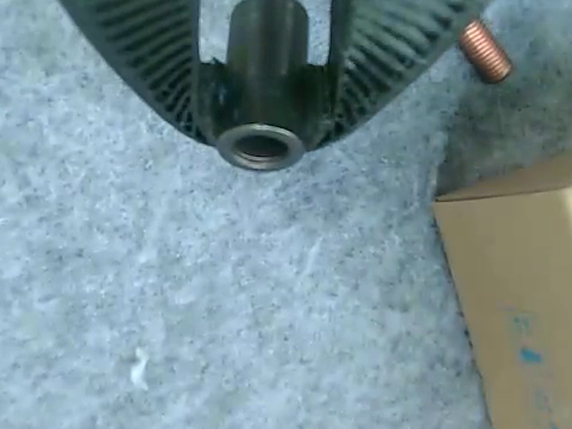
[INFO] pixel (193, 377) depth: 5.8 inches.
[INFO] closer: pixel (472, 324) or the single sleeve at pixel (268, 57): The single sleeve at pixel (268, 57).
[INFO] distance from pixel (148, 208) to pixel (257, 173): 1.3 inches.
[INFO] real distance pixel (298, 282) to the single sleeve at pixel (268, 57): 2.8 inches.
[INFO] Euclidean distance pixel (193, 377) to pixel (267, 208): 2.1 inches.
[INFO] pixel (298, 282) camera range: 6.3 inches.
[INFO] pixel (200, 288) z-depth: 5.9 inches.
